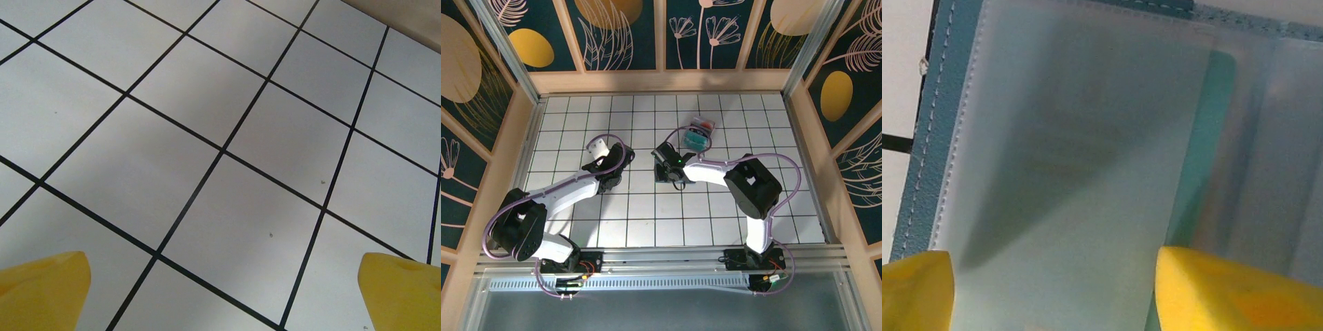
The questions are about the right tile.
Operator: alignment move for the card holder at (x=938, y=133)? A rough figure will do. Reply in plain English.
Robot: You point straight at the card holder at (x=938, y=133) after moving 3 centimeters to the left and 2 centimeters up.
Operator: Tell me the distance from the camera to the card holder at (x=938, y=133). A rough figure will do. Reply in plain English.
Robot: The range from the camera to the card holder at (x=938, y=133) is 11 centimeters.
